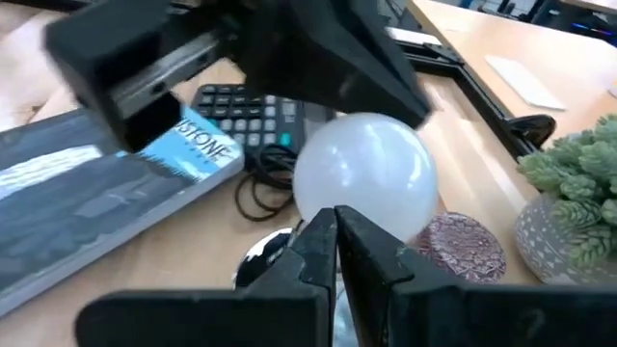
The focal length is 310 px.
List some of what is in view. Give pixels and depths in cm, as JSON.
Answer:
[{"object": "globe", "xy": [365, 173], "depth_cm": 10.8}, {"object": "calculator", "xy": [246, 111], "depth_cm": 31.2}]

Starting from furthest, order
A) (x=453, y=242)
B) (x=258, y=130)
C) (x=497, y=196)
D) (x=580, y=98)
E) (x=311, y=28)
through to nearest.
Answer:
(x=580, y=98), (x=497, y=196), (x=258, y=130), (x=453, y=242), (x=311, y=28)

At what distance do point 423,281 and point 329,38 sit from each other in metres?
0.094

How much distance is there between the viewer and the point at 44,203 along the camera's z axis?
0.680ft

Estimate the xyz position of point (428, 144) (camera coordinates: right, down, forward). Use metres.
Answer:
(0.150, -0.037, 0.385)

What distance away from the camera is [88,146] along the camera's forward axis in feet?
0.816

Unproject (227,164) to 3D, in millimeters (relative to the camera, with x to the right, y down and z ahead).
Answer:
(-63, -8, 246)

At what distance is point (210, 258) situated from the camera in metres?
0.223

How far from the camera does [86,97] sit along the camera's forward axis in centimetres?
9.1

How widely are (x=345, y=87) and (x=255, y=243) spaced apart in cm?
14.9

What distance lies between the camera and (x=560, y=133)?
19.20 inches

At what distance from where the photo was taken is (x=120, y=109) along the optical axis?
0.312ft

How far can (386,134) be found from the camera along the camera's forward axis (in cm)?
11.3

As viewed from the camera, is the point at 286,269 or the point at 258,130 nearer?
the point at 286,269

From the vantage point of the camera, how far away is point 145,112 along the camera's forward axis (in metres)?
0.118

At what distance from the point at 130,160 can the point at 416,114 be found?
0.217 metres

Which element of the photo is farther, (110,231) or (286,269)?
(110,231)

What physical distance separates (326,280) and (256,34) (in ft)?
0.309
